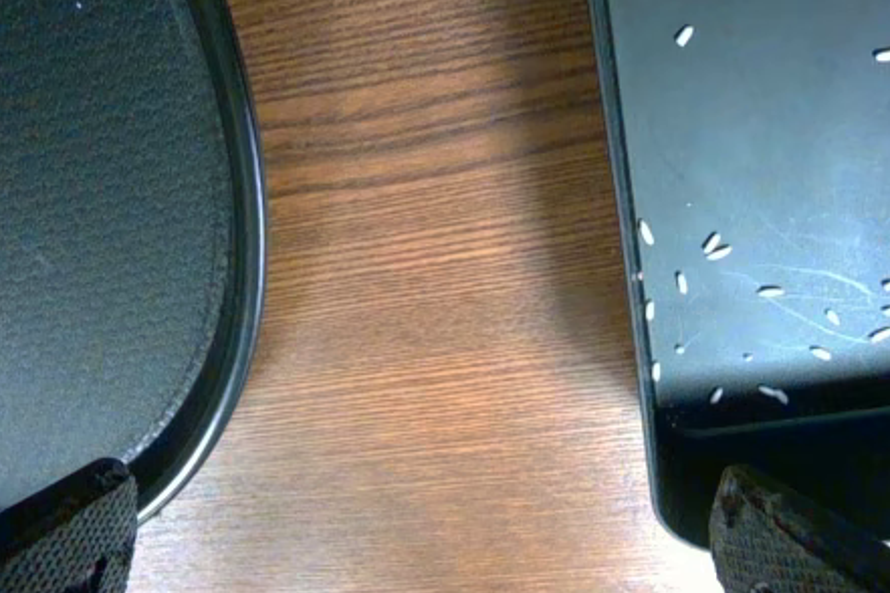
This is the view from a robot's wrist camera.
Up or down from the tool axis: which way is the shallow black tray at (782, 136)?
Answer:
To aim directly at the shallow black tray at (782, 136), the end effector must shift, in its own frame, up.
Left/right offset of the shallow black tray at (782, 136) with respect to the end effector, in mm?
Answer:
Roughly 95 mm right for the shallow black tray at (782, 136).
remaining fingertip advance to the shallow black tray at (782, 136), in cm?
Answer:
9.9 cm in the pointing direction.
